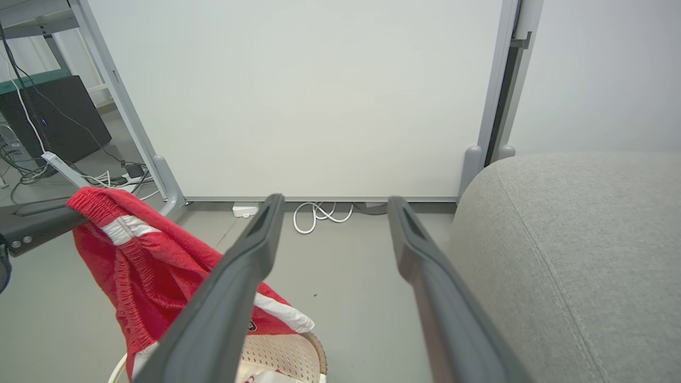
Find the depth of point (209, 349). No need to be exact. 6 cm
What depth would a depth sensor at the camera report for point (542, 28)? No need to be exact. 50 cm
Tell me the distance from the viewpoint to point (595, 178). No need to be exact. 30 cm
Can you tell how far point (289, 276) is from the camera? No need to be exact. 67 cm
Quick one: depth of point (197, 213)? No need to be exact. 94 cm
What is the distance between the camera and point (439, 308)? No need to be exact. 6 cm
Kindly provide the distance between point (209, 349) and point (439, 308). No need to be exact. 5 cm
